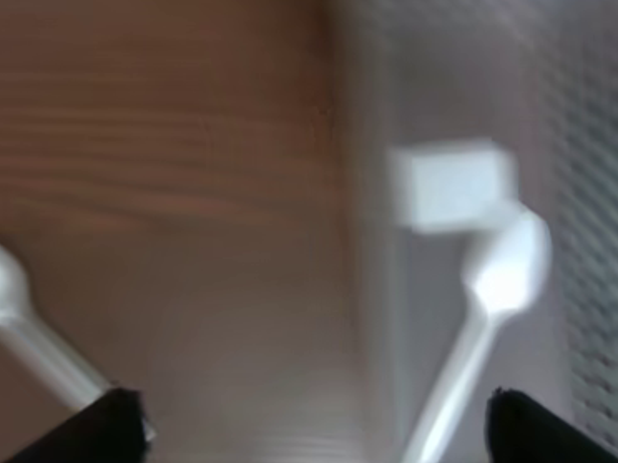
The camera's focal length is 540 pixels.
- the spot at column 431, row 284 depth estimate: 31 cm
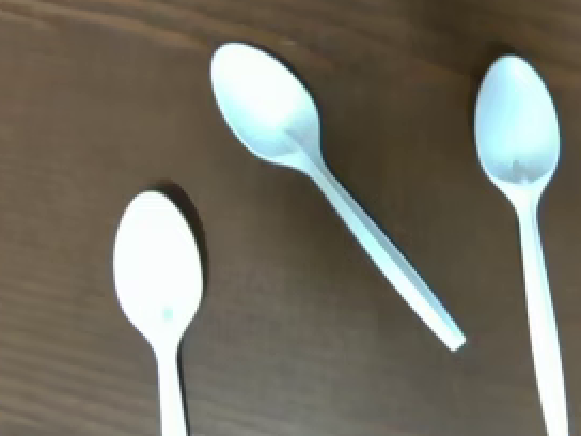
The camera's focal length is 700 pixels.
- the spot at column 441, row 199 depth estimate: 31 cm
